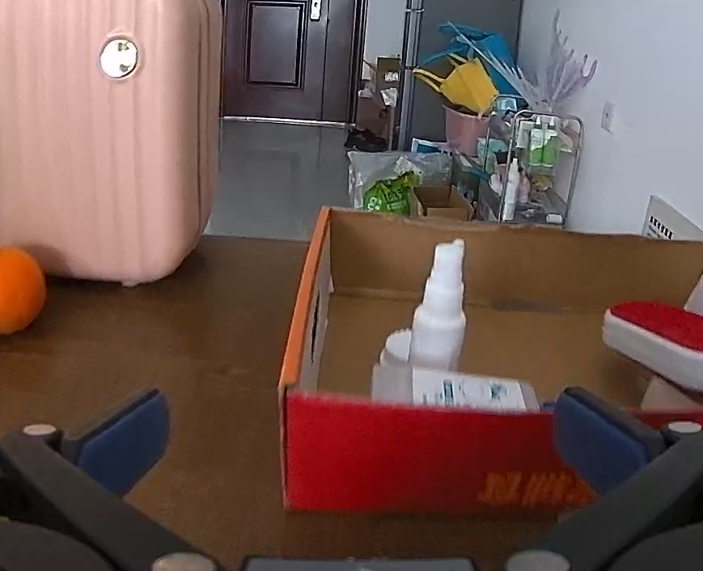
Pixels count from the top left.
viewer distance to the spot at pixel (130,139)	37.7 centimeters
the spot at pixel (129,417) distance from lens	11.5 centimeters
nearer of the spot at pixel (477,361) and the spot at pixel (622,536)	The spot at pixel (622,536)
range to the spot at pixel (346,226)	43.5 centimeters
the spot at pixel (130,139)–the spot at pixel (477,361) distance	27.4 centimeters
